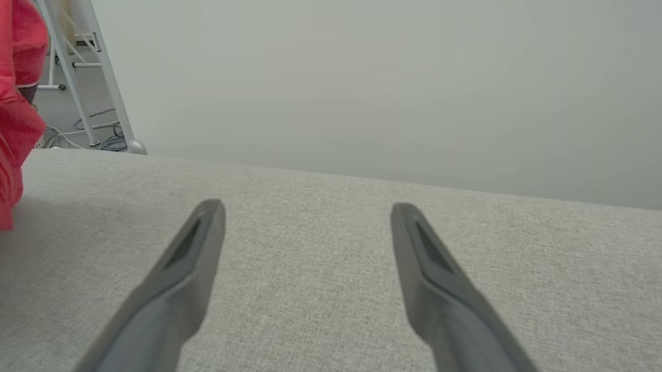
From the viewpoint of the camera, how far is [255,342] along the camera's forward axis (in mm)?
227

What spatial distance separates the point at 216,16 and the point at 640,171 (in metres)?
0.582

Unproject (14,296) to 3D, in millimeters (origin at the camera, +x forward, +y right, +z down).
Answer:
(264, -215, 76)

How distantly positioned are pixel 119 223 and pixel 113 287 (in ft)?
0.272

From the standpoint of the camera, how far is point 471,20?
0.487 m

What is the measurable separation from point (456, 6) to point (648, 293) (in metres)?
0.355

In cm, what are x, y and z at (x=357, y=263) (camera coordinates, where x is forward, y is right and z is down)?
(28.1, 1.7, 5.1)

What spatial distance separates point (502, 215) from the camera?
33.3cm

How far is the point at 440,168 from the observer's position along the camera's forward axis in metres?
0.595

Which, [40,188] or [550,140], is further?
[550,140]

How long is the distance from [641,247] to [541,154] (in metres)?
0.261

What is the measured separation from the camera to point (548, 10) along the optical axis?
0.457 metres

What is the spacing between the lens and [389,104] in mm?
574

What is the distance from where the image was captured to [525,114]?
0.520m

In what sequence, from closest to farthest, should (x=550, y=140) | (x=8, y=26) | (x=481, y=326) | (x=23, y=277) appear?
(x=481, y=326), (x=8, y=26), (x=23, y=277), (x=550, y=140)

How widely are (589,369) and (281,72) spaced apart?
51.0 centimetres

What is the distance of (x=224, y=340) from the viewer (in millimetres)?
229

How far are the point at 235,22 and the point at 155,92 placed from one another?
23.0 cm

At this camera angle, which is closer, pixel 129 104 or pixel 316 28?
pixel 316 28

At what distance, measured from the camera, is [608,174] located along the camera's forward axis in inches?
20.52

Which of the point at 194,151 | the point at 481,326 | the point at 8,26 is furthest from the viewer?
the point at 194,151

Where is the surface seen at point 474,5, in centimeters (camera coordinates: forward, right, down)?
(47.8, 16.1, -20.3)

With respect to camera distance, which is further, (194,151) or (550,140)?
(194,151)
